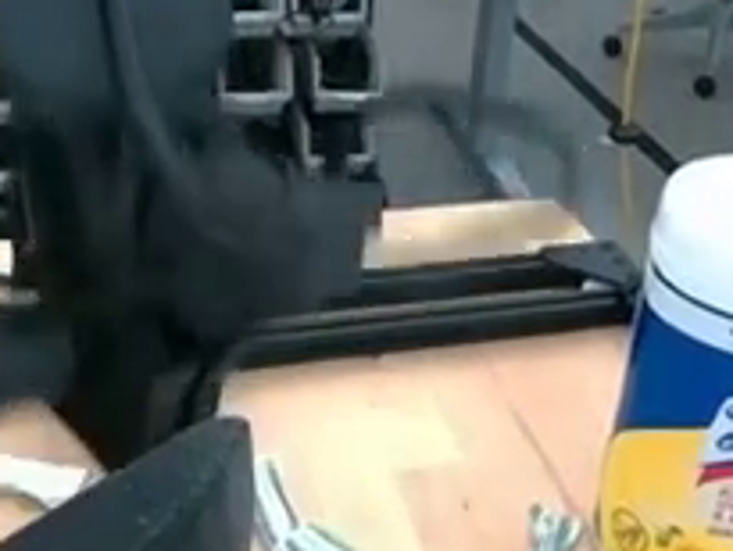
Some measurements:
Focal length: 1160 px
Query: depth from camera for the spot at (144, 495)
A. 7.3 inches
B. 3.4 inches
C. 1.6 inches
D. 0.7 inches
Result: B
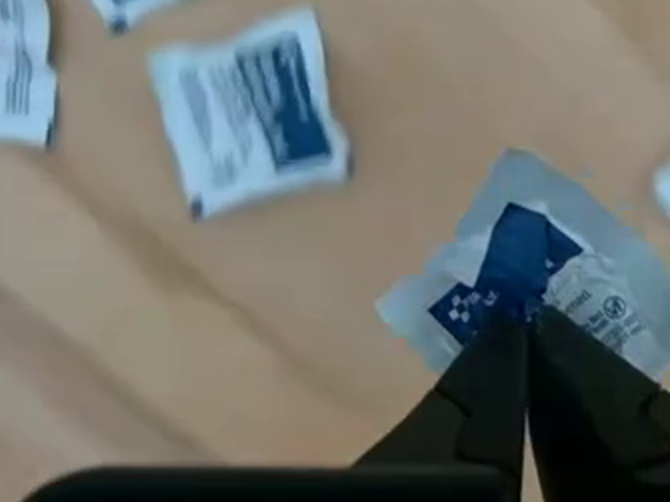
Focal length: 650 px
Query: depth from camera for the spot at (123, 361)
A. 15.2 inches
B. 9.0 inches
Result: B
